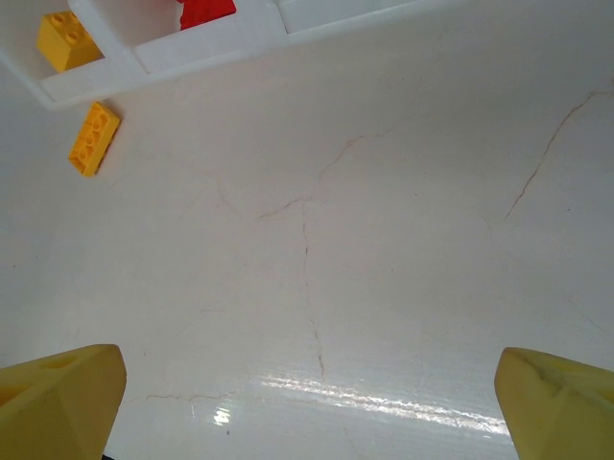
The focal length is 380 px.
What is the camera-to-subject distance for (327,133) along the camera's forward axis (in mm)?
252

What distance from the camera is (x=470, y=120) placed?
8.37 inches

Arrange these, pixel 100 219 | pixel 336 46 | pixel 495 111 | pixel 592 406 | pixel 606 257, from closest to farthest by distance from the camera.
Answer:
pixel 592 406 < pixel 606 257 < pixel 495 111 < pixel 336 46 < pixel 100 219

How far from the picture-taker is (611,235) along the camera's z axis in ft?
0.601

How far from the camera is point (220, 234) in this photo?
290 mm

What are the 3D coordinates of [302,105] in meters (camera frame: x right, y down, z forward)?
(-0.002, -0.086, 0.261)

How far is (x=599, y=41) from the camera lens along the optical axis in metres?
0.187

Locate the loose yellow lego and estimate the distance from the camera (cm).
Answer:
(93,139), 33.9 cm

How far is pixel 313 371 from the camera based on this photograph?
253mm

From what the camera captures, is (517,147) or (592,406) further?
(517,147)

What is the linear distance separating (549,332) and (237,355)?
20.1cm

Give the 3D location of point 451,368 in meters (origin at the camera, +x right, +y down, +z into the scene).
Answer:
(0.084, 0.079, 0.214)

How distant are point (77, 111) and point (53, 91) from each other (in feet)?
0.186

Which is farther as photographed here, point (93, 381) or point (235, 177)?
point (235, 177)

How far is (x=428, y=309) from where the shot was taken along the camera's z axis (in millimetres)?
221

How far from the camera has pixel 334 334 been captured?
24.6 cm

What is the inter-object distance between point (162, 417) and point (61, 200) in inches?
9.39

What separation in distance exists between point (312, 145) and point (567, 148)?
0.146m
